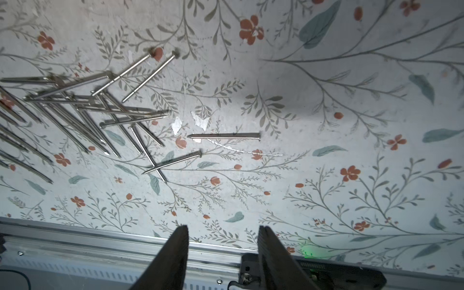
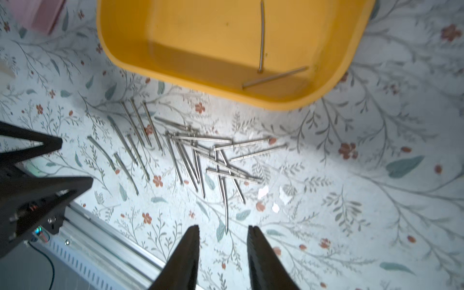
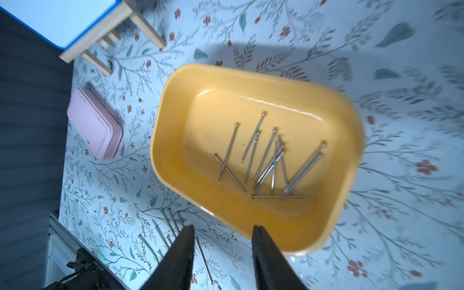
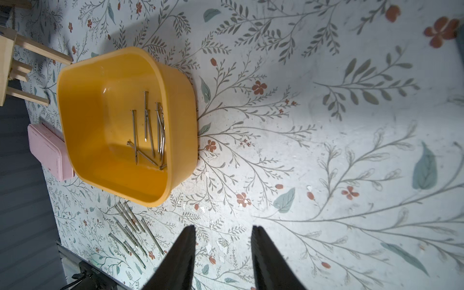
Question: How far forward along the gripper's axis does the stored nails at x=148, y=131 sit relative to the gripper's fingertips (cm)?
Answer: About 18.5 cm.

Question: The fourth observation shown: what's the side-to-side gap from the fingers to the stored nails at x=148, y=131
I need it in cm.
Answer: 12.9 cm to the left to line up with the stored nails at x=148, y=131.

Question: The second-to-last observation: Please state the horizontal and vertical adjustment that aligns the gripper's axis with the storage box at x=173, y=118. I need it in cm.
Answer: Go 8.3 cm to the left and 0.5 cm up.

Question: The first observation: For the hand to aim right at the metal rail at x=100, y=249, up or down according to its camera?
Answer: Nudge it down.

